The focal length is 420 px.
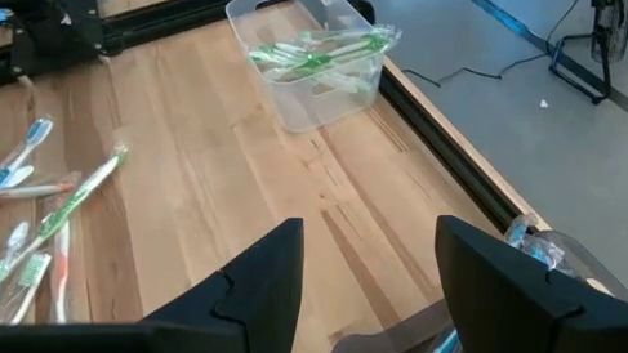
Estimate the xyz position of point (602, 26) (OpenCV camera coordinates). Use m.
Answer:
(1.083, -0.563, 1.466)

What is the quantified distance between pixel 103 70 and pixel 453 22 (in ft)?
6.16

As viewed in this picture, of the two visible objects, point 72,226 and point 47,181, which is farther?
point 47,181

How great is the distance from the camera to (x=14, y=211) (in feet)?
1.48

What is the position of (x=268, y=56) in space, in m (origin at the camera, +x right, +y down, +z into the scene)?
(-0.059, -0.161, 0.552)

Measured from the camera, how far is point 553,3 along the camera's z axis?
2057 mm

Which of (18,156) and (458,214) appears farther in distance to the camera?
(18,156)

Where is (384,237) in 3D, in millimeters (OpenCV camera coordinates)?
(67, 57, 389)

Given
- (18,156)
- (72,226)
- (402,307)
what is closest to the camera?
(402,307)

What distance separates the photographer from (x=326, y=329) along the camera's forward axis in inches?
13.53

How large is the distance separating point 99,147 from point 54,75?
0.19m

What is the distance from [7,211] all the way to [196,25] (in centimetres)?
36.6

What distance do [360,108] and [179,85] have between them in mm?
248

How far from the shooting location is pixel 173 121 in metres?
0.52

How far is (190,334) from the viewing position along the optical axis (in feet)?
0.14

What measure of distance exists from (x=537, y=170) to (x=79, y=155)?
1.42 meters

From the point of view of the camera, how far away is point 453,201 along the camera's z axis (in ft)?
1.33

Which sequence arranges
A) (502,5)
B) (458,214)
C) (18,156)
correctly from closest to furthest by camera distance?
(458,214) → (18,156) → (502,5)

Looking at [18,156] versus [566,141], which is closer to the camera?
[18,156]

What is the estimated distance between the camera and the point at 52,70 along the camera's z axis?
0.59 metres

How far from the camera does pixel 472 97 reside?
1696 mm

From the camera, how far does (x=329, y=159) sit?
45.6 cm

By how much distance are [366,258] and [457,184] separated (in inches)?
4.88
